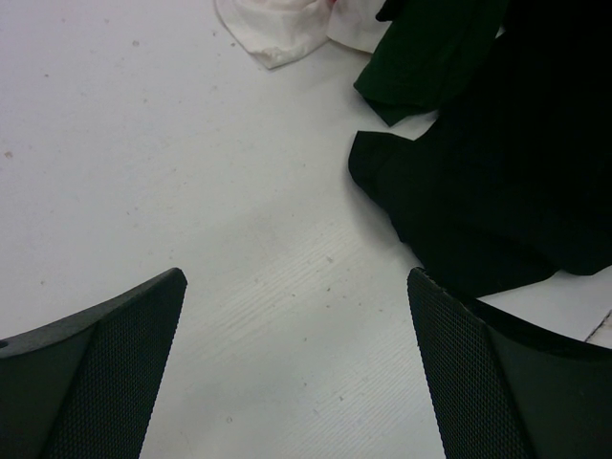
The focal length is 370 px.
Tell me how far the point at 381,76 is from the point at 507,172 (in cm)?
16.8

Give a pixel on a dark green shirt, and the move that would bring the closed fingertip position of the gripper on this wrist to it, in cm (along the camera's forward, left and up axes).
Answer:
(430, 57), offset (22.0, -12.6, 19.8)

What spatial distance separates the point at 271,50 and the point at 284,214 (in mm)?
204

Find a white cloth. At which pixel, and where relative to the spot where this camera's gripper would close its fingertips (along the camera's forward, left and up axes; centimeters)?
[278,32], offset (30.1, 3.2, 26.7)

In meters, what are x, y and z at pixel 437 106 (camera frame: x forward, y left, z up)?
(0.429, -0.145, 0.146)

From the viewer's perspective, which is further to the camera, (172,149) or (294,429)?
(172,149)

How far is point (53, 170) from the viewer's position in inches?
13.57

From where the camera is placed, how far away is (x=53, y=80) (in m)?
0.38

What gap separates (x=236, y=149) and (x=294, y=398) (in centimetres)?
24.6

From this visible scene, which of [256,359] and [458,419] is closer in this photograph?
[458,419]

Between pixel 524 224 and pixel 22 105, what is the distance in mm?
519

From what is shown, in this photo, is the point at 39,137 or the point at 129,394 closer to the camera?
the point at 129,394

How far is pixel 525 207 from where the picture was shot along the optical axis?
0.38 meters

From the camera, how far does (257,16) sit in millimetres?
444

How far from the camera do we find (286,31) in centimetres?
45.2

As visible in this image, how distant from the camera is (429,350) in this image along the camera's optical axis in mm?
121

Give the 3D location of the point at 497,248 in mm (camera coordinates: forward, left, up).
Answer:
(373, -187, -16)

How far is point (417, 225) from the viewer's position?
1.178 ft

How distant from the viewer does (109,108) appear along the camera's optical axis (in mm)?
382
